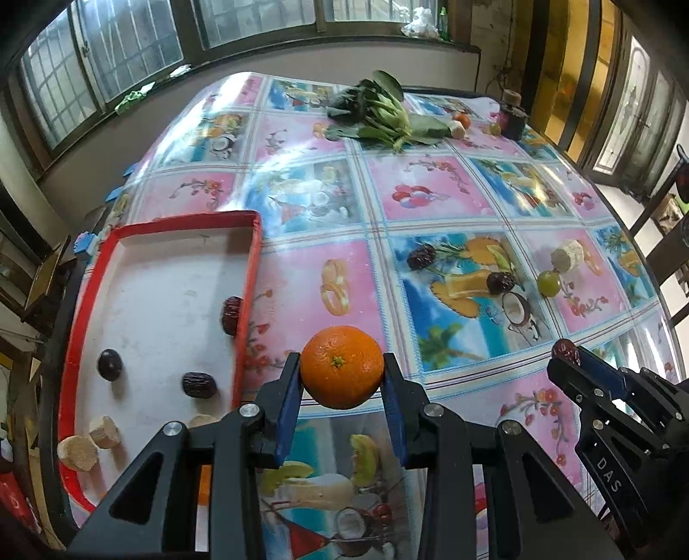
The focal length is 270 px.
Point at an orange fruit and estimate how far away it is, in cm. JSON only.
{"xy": [340, 360], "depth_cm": 10.0}
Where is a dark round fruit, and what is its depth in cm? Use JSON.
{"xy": [199, 386], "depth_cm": 15.9}
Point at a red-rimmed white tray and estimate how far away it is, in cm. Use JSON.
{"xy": [161, 281], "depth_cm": 22.1}
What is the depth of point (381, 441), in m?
0.152
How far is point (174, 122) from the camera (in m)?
0.333
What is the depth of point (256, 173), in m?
0.312
